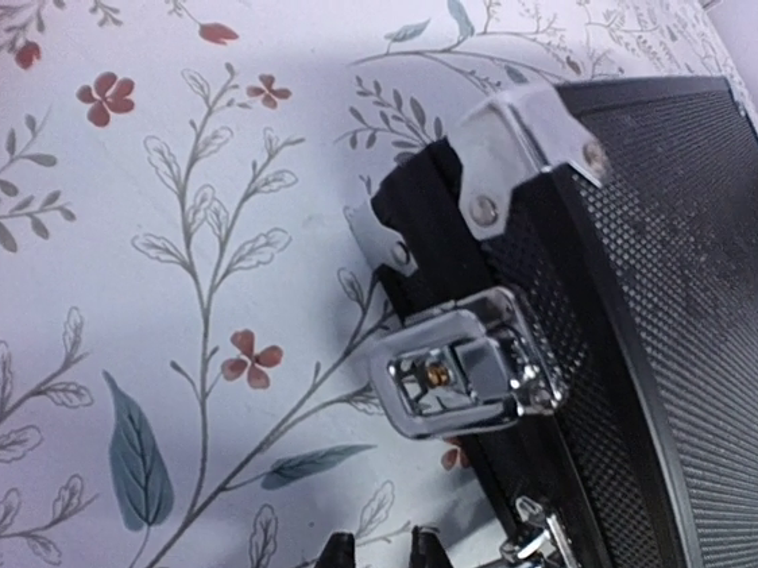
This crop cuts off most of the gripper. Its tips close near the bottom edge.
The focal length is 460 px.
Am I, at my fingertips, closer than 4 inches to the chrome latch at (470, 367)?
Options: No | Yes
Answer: Yes
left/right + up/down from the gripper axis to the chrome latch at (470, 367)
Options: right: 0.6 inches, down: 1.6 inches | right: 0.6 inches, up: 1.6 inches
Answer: right: 0.6 inches, up: 1.6 inches
